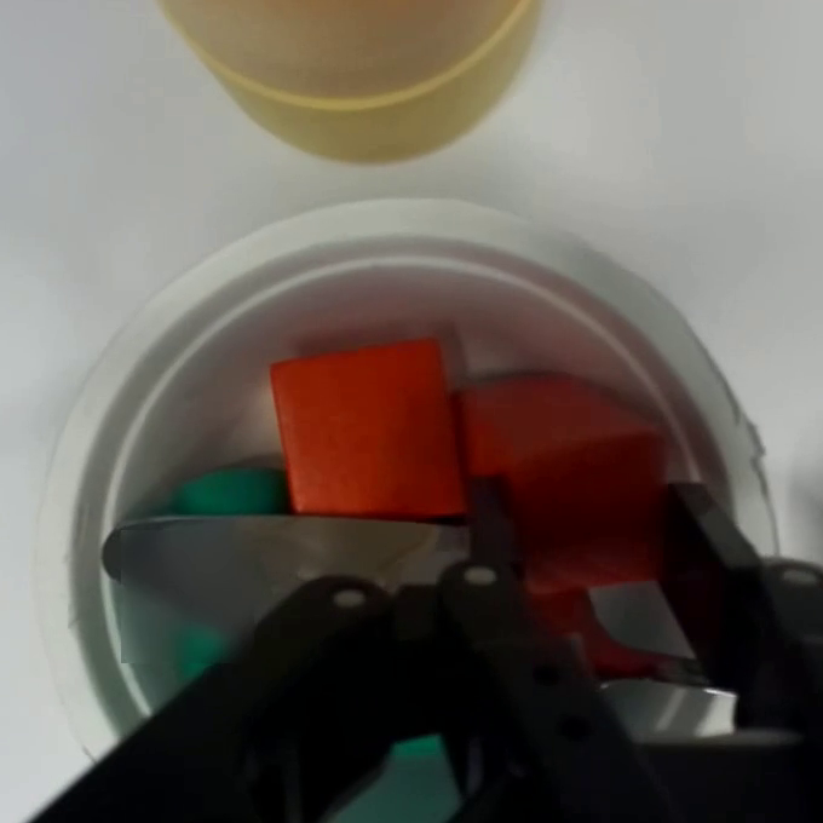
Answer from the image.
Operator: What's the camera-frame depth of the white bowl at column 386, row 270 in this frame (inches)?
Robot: Close to 7.4 in.
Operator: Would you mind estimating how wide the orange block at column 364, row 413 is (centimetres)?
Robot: I'd say 3.8 cm.
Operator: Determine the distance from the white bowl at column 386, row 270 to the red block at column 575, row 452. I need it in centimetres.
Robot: Best guess: 5.9 cm.
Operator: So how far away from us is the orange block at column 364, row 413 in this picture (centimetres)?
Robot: It's roughly 19.4 cm from the lens.
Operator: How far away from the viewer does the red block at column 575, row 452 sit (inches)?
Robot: About 6.3 in from the camera.
